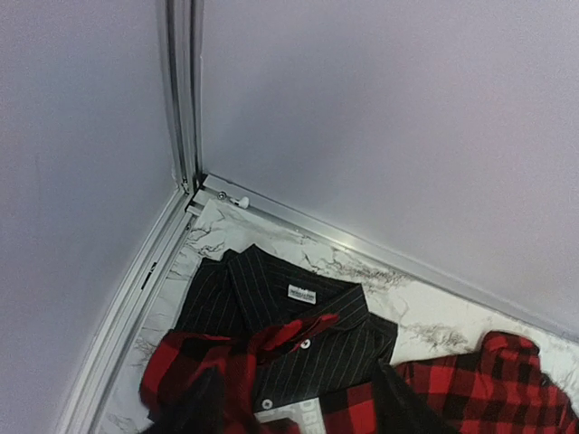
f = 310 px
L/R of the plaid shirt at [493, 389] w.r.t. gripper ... Right
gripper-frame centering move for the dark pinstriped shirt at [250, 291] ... Left 5 cm, down 11 cm
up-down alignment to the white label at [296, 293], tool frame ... Down 13 cm
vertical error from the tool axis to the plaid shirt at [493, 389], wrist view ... Down 28 cm
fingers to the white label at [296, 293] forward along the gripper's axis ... 21 cm
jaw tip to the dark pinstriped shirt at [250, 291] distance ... 24 cm
